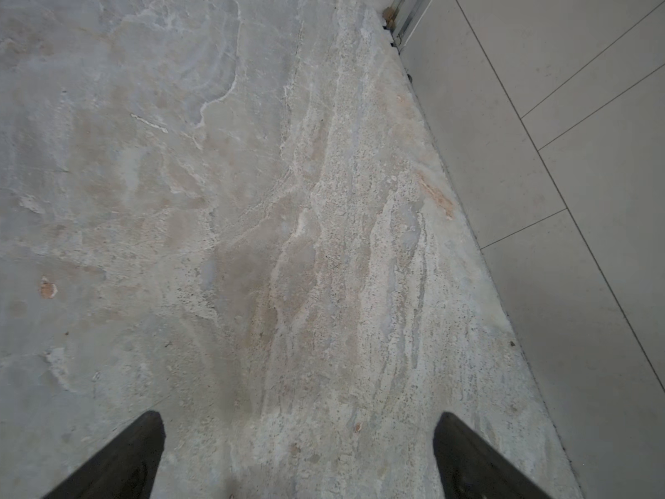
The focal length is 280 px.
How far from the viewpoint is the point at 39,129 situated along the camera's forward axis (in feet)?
0.534

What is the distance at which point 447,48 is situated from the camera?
1.283 feet

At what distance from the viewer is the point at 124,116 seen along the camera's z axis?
191mm

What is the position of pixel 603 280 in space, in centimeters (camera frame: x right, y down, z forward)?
(23.3, 2.7, 28.2)

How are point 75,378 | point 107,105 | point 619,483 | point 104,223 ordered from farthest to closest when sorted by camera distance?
point 619,483 > point 107,105 > point 104,223 > point 75,378

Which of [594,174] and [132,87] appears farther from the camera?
[594,174]

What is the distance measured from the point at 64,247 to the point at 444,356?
0.273 meters

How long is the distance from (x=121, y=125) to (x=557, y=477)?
0.414 metres

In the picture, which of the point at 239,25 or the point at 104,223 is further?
the point at 239,25

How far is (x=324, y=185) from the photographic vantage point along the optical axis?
245 millimetres

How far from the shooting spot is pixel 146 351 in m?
0.144

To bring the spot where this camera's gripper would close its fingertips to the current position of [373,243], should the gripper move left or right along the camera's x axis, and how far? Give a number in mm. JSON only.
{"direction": "right", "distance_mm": 47}

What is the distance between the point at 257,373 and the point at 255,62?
259 millimetres

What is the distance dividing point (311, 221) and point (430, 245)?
0.116m

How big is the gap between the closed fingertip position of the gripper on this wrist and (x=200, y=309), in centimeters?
10.5

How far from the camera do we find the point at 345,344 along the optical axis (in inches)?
7.83

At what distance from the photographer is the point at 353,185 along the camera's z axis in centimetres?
26.0

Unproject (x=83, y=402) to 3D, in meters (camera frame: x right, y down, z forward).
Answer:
(-0.130, 0.074, 0.123)

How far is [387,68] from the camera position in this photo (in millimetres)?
350

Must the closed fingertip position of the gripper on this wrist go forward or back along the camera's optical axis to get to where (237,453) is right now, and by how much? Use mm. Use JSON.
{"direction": "forward", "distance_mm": 56}

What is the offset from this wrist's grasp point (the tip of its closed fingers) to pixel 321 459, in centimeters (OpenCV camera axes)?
(0.7, 6.3, 7.4)

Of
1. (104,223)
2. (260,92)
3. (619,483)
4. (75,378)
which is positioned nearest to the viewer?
(75,378)

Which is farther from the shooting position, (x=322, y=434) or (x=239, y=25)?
(x=239, y=25)

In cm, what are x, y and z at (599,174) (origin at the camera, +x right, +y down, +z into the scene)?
(22.4, -5.8, 28.2)

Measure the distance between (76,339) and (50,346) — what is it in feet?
0.040

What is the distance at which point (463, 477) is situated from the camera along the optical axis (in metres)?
0.079
